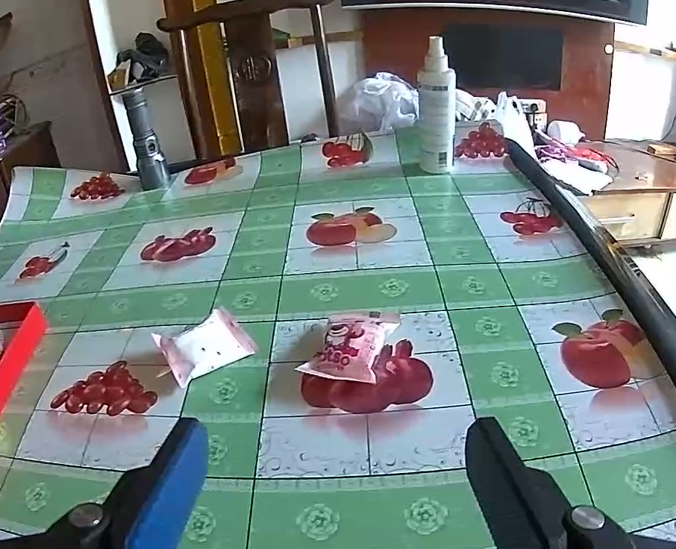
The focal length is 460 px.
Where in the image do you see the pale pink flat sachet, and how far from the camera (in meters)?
(206, 345), 0.318 meters

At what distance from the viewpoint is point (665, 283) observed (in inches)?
57.67

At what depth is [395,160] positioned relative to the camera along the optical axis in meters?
0.606

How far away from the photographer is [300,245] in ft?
1.481

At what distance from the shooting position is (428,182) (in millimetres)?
545

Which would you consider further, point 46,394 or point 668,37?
point 668,37

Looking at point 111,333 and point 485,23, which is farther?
point 485,23

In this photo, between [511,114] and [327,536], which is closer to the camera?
[327,536]

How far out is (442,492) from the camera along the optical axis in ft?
0.745

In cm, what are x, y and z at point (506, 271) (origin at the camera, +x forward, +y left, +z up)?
(38.6, -14.8, 0.4)

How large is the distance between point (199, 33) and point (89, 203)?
1.006 meters

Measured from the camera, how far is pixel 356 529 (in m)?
0.214

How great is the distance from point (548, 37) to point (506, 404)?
1734mm

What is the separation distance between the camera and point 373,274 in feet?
1.312

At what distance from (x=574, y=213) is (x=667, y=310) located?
0.505 feet

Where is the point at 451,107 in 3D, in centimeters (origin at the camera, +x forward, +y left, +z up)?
(51.5, -13.5, 20.2)

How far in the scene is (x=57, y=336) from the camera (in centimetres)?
36.8

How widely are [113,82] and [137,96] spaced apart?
38.39 inches
